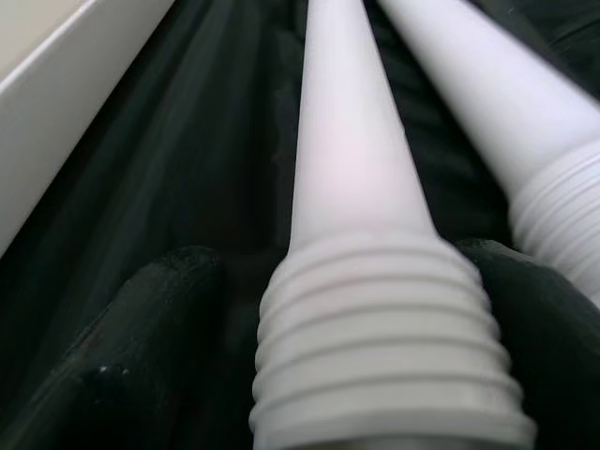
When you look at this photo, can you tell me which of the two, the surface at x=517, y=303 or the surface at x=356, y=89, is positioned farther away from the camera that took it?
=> surface at x=356, y=89
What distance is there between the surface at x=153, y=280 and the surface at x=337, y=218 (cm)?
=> 3.7
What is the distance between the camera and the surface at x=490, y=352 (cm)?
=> 6.1
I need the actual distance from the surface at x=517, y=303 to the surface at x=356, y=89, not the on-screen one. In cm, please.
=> 7.0
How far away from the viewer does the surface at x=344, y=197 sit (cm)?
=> 8.1
